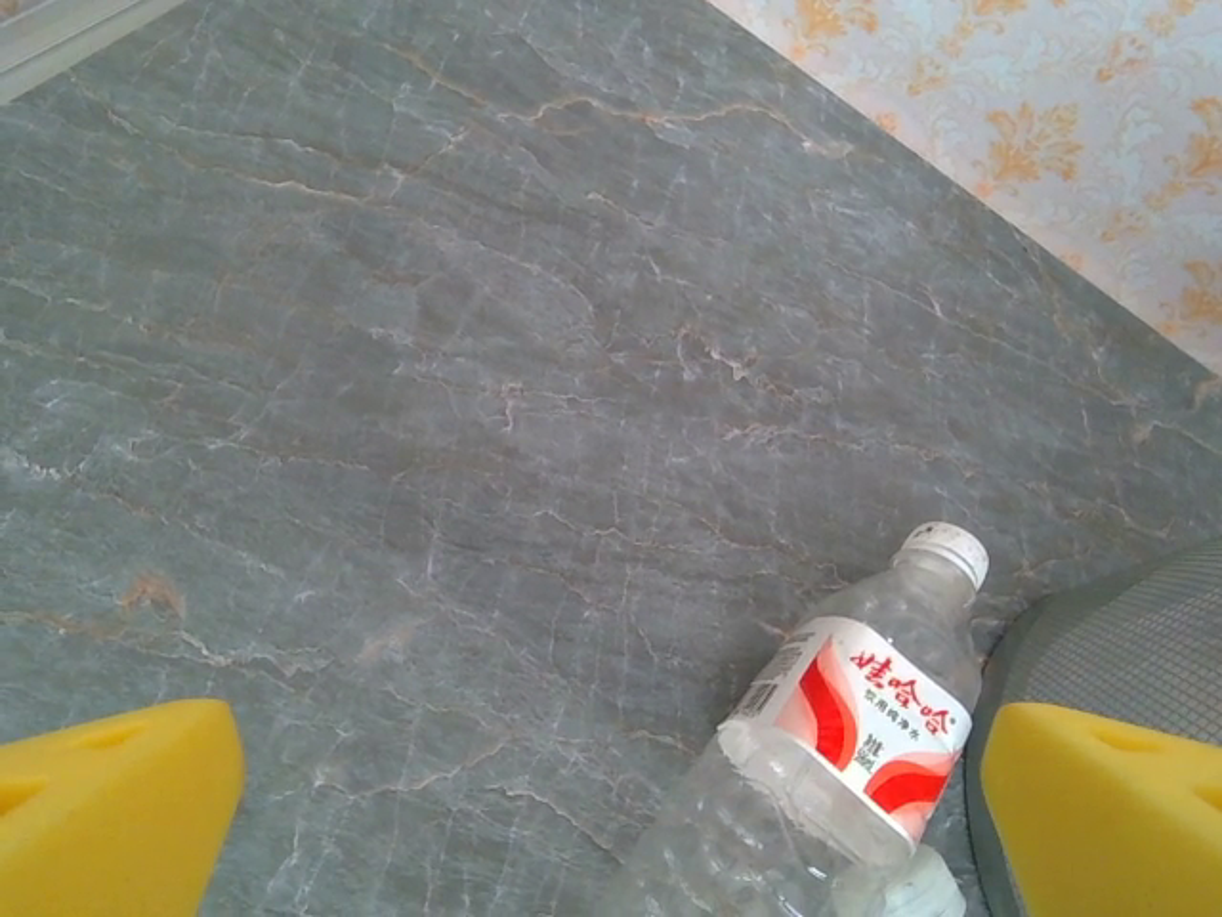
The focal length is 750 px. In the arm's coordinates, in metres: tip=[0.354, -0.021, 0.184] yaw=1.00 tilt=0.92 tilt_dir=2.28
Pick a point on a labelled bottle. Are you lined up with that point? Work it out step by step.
Labelled bottle: pixel (816, 784)
Where the gripper would land if it went straight down: (431, 771)
Error right in the image ≈ 0.107 m
Error up in the image ≈ -0.004 m
Image right, in the arm's axes = (cos(yaw), sin(yaw)) = (cos(1.00), sin(1.00)) = (0.540, 0.841)
Image up, in the arm's axes = (-sin(yaw), cos(yaw)) = (-0.841, 0.540)
Move = error right × image right + error up × image up = 0.107 × (0.540, 0.841) + (-0.004) × (-0.841, 0.540) = (0.061, 0.088) m
New position = tip + move = (0.354, -0.021) + (0.061, 0.088) = (0.415, 0.067) m
Distance to move = √(0.061² + 0.088²) = 0.107 m
Lined up (within 0.02 m)? 0.107 ≥ 0.02, so no
